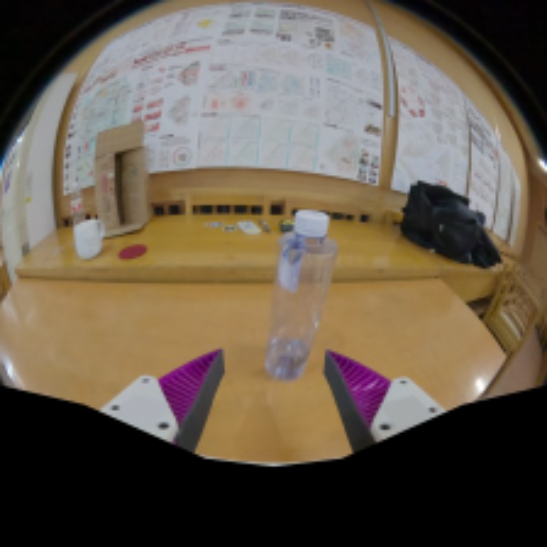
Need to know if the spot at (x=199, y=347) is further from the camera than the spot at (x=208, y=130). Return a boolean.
False
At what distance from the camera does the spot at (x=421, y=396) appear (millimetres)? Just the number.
72
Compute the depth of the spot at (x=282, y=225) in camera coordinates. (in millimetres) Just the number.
685
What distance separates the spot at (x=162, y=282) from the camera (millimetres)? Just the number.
463
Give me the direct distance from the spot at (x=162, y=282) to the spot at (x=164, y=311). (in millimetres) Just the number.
108
